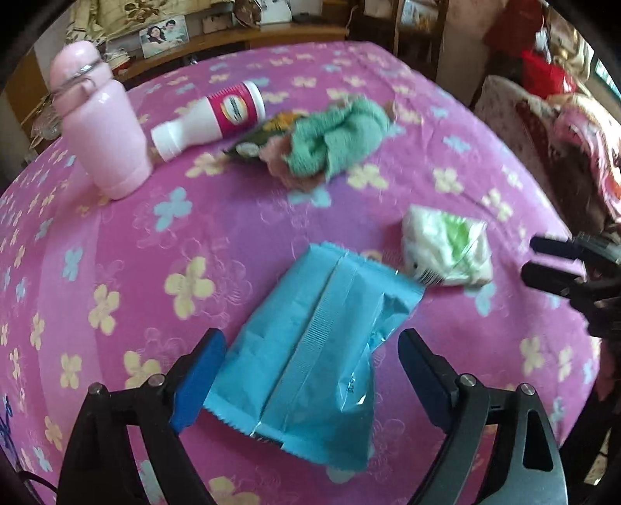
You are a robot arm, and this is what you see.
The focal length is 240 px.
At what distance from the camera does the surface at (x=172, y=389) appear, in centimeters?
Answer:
approximately 6.4 cm
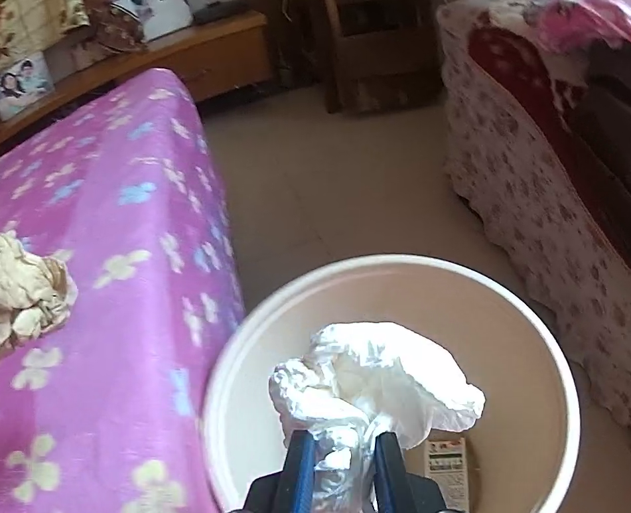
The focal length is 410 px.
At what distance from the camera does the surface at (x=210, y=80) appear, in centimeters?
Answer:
approximately 137.1 cm
